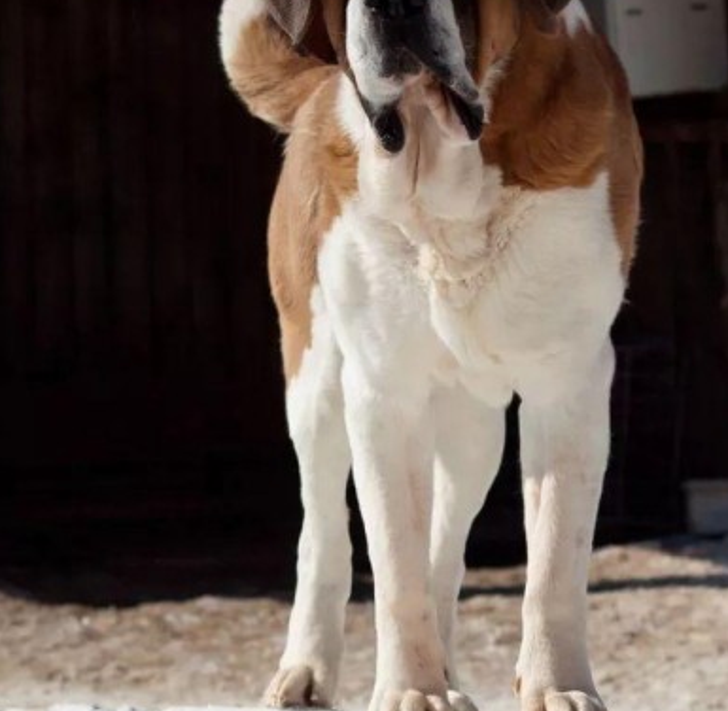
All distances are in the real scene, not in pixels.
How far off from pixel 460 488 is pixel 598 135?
1.09 meters

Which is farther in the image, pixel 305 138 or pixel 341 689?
pixel 341 689

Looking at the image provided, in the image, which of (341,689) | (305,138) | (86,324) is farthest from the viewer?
(86,324)

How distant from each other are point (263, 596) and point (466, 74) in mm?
4595

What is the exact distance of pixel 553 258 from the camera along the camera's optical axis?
403 centimetres

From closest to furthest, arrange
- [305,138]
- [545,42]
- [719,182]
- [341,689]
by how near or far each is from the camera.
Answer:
[545,42] → [305,138] → [341,689] → [719,182]

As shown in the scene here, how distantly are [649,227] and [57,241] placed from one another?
3.09 m

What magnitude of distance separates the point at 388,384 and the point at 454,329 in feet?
0.60

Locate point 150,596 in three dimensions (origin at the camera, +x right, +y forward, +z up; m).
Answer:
(-0.74, 8.21, -0.84)

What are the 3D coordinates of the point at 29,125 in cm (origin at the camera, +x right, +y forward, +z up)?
(-154, 1084, 106)

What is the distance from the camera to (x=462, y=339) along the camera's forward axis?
4.09m

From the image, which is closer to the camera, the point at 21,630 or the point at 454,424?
the point at 454,424

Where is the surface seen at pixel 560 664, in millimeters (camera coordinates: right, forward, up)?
(338, 4097, -531)

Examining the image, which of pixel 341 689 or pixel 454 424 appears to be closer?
pixel 454 424

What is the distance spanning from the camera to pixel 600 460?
4.17 meters

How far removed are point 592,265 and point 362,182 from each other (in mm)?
420

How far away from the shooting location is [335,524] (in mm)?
4937

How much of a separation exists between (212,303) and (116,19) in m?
1.38

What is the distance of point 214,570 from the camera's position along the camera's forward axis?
8.65 meters

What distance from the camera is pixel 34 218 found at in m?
10.9

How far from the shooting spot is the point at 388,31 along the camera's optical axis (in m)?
3.66

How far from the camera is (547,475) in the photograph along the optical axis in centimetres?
415

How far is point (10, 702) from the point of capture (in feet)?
21.9
